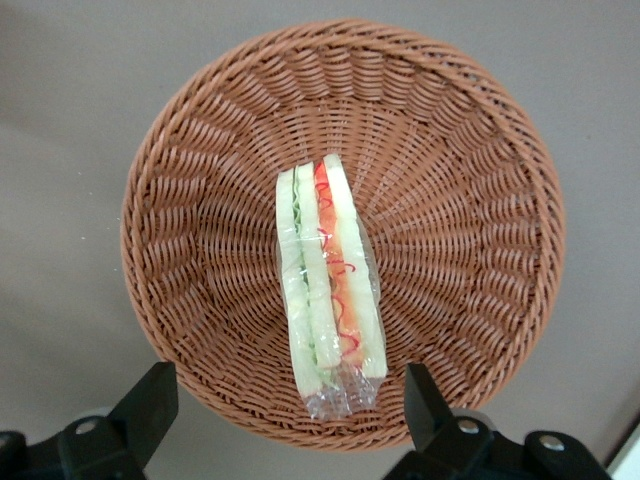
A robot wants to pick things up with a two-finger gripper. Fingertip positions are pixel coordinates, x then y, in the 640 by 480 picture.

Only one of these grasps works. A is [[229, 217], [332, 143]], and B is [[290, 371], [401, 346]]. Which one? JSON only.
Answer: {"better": "B", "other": "slips"}

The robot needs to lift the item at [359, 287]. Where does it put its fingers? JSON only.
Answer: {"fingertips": [[267, 351], [406, 281]]}

